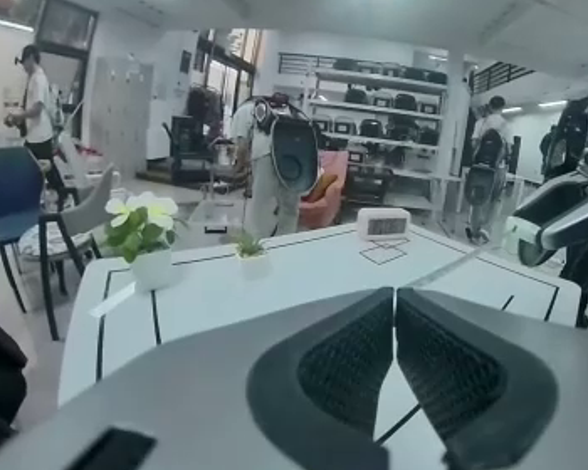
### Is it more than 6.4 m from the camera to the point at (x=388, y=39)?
no

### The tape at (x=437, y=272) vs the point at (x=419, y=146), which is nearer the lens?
I'd say the tape at (x=437, y=272).

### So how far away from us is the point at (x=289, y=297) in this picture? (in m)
Somewhere near 0.441 m.

